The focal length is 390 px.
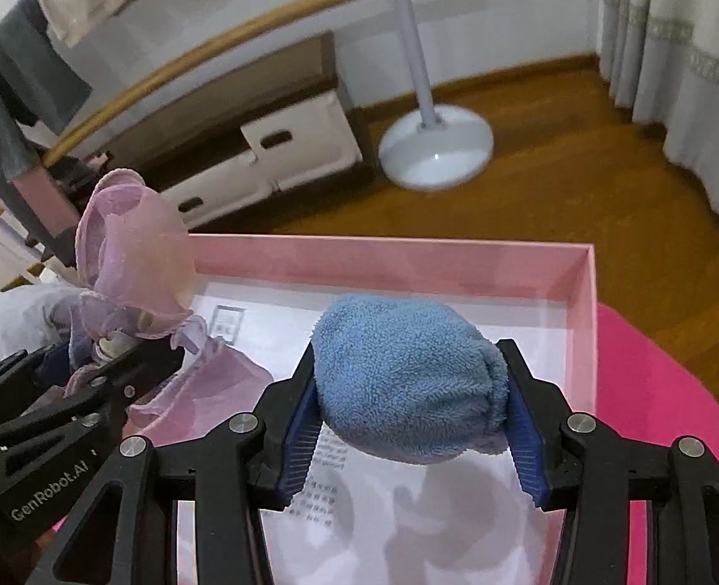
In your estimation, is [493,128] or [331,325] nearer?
[331,325]

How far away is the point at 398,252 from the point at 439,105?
49.96 inches

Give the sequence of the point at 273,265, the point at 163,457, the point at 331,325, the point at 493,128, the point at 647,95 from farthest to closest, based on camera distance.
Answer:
the point at 493,128 → the point at 647,95 → the point at 273,265 → the point at 331,325 → the point at 163,457

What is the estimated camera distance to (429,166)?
1.18 metres

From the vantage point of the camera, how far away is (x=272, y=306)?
24.6cm

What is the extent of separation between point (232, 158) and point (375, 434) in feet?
3.83

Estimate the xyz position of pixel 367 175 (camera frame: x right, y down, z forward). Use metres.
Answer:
(0.022, -0.401, 1.299)

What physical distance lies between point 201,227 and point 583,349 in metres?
1.40

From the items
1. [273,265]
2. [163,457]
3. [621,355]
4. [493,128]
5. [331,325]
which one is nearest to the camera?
[163,457]

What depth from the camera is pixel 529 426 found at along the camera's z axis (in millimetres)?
77

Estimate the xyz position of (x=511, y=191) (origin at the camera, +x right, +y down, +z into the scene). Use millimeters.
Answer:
(460, -305, 1088)

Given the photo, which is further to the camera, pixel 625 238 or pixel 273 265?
pixel 625 238

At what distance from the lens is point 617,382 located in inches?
6.42

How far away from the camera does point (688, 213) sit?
2.748 feet

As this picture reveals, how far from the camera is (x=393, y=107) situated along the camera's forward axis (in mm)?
1378

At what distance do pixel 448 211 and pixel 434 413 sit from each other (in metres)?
1.10

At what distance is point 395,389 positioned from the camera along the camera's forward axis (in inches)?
3.50

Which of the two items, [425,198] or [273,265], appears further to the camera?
[425,198]

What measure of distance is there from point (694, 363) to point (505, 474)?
927 millimetres

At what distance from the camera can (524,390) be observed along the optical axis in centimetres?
8.7

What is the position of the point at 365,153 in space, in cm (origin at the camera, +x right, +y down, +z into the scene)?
(1.5, -47.8, 128.5)

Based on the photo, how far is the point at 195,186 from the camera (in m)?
1.16

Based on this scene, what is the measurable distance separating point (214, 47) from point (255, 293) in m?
0.86
